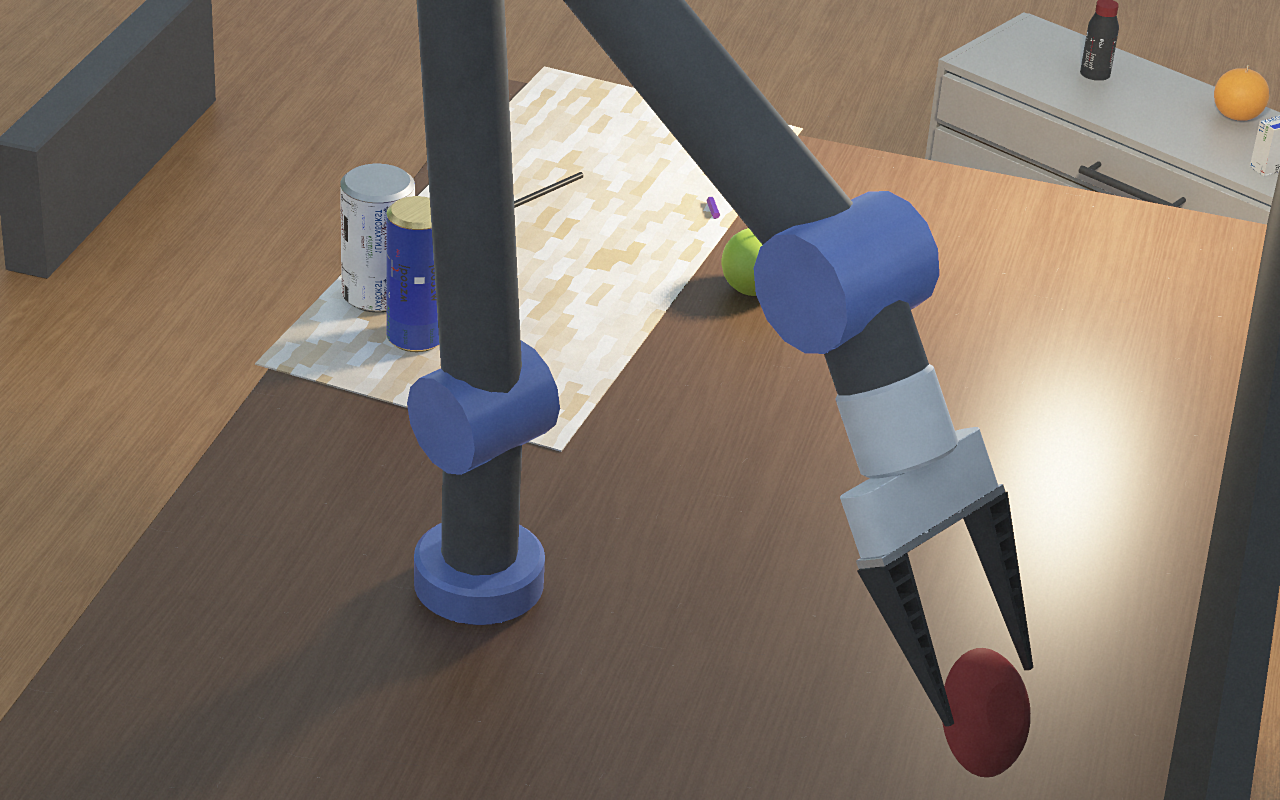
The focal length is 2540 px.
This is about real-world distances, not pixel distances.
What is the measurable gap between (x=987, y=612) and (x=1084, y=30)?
2.799 metres

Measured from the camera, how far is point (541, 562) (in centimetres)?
197.2

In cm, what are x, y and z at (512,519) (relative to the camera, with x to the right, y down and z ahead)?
(-9.7, 9.1, 193.8)

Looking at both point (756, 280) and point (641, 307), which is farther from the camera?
point (641, 307)

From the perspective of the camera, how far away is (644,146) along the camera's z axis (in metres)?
2.588

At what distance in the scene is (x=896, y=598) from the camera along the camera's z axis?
1.535m

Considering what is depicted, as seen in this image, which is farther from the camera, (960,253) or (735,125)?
(960,253)

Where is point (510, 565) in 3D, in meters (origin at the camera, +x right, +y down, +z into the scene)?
(-0.100, 0.128, 1.963)

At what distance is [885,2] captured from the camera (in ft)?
15.319

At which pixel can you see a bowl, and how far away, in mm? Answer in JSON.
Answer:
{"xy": [986, 712], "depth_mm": 1577}

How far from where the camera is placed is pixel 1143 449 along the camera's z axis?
220.1 cm

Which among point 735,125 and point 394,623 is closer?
point 735,125

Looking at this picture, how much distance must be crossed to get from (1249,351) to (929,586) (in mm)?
363

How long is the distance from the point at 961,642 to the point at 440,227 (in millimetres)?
528

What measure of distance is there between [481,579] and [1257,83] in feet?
5.999

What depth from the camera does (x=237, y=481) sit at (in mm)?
2089

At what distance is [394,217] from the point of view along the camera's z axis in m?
2.187

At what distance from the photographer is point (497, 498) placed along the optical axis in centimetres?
191.3
